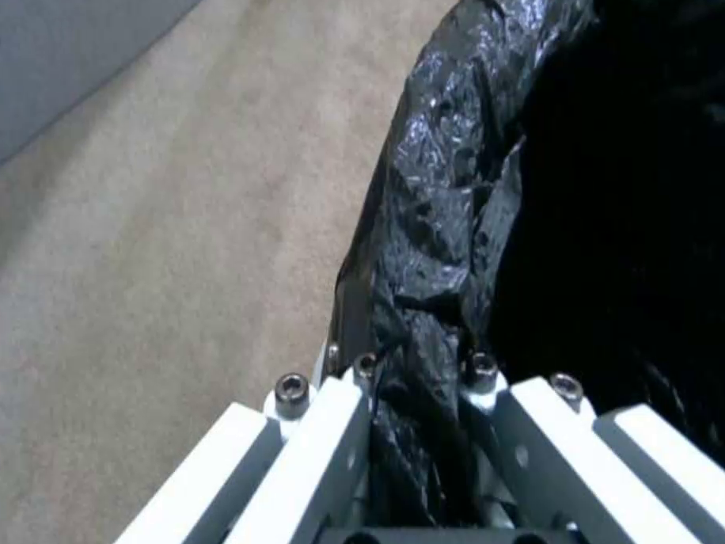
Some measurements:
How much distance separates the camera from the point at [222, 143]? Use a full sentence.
Relative to the camera, the point at [222, 143] sits at a depth of 63.0 centimeters.
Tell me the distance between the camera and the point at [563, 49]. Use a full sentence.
In this image, the depth of the point at [563, 49] is roughly 14.5 centimeters.
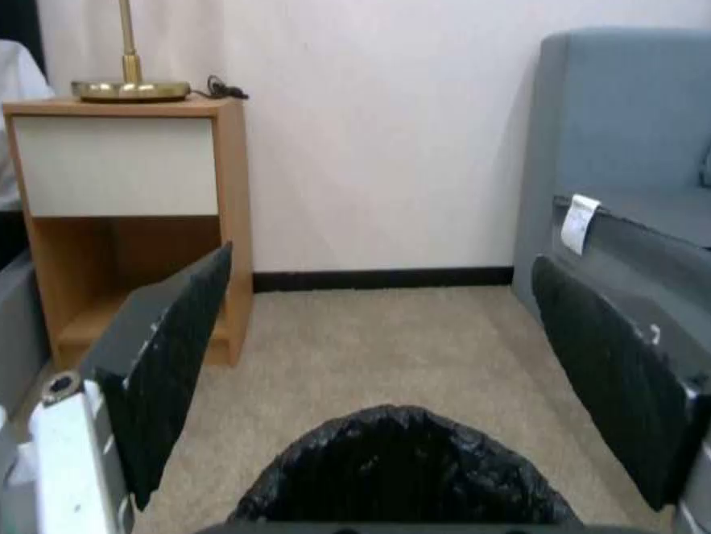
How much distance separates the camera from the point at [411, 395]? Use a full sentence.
Relative to the camera, the point at [411, 395] sits at a depth of 85.1 centimeters.
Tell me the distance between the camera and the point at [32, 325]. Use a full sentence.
In this image, the depth of the point at [32, 325] is roughly 82.1 centimeters.
